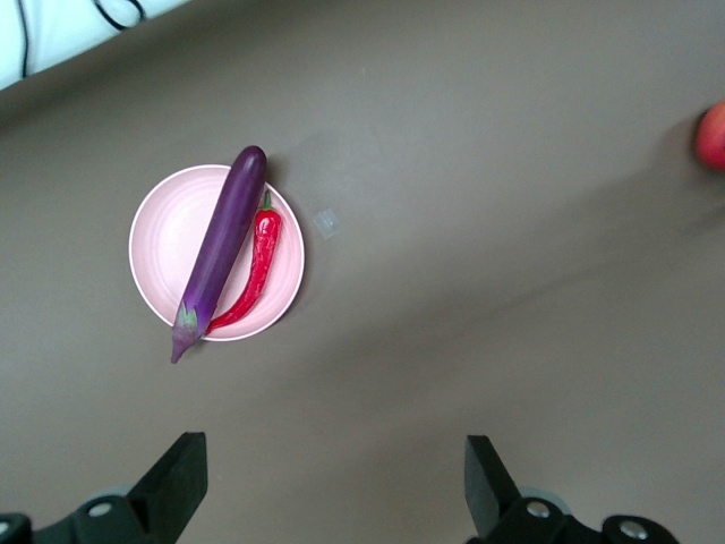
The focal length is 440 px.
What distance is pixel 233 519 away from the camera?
559mm

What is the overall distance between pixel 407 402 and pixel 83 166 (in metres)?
0.47

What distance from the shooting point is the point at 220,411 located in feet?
1.77

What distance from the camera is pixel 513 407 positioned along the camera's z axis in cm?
53.1

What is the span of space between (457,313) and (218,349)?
0.29 meters

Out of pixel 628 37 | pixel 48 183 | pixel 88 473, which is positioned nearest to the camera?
pixel 628 37

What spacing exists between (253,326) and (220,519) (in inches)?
10.42

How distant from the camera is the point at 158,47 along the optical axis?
48.4cm

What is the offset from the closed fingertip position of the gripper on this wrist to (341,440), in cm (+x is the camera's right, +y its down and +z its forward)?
(-2.0, 13.9, 37.7)

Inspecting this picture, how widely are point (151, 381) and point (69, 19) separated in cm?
41.6

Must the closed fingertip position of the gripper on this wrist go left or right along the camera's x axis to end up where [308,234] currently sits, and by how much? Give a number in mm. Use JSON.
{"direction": "left", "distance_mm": 56}

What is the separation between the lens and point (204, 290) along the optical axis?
18.46 inches

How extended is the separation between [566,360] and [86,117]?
62.6cm

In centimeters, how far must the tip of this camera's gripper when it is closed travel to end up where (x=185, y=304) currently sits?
35.5

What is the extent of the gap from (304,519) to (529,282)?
1.339 feet

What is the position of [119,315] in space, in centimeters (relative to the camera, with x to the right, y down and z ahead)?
(-29.8, 4.7, 52.7)

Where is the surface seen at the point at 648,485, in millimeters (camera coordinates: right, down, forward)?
(351, 259, 541)

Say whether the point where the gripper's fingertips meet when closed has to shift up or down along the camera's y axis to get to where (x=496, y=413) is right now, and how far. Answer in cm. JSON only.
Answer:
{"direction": "down", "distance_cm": 10.3}

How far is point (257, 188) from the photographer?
459mm

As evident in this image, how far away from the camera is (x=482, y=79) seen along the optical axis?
0.48 meters

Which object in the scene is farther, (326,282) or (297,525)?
(297,525)

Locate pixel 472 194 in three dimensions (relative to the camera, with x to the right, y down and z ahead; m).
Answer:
(0.122, -0.094, 0.499)

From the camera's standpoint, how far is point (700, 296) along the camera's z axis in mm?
508

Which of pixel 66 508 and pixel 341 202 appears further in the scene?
pixel 66 508

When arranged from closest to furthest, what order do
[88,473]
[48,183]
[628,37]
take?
[628,37] → [48,183] → [88,473]

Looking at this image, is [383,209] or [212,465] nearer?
[383,209]

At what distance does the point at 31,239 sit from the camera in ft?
1.69
